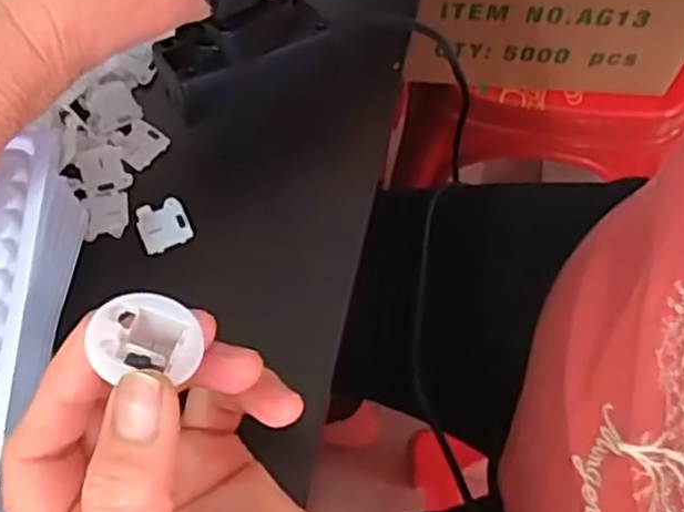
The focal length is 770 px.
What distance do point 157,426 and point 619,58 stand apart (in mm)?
613

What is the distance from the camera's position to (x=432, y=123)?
75.1 centimetres

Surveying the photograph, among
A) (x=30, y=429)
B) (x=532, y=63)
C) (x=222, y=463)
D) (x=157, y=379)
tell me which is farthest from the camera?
(x=532, y=63)

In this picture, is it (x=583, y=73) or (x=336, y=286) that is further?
(x=583, y=73)

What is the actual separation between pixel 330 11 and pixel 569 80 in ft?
1.460

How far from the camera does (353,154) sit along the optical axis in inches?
15.00

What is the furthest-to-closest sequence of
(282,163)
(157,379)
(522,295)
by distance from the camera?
(522,295) → (282,163) → (157,379)

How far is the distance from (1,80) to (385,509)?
851mm

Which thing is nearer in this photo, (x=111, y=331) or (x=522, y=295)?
(x=111, y=331)

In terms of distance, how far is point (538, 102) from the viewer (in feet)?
2.422

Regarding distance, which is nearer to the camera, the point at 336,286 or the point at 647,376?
the point at 647,376

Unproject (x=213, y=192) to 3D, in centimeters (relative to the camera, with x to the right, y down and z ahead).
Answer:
(-6.0, -3.0, 35.7)

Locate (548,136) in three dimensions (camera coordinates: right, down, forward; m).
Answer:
(0.200, -0.117, 0.758)

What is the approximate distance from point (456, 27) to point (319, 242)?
1.153 feet

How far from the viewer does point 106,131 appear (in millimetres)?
337

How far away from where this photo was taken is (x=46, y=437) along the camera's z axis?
225 millimetres

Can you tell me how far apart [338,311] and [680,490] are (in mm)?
185

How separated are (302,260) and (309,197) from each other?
32 mm

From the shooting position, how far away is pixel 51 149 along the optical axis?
32.8cm

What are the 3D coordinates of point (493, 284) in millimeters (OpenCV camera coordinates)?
(110, 20, 573)

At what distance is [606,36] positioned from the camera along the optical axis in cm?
66.9

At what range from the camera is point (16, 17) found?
8.90 inches

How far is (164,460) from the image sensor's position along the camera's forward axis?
20.1 centimetres
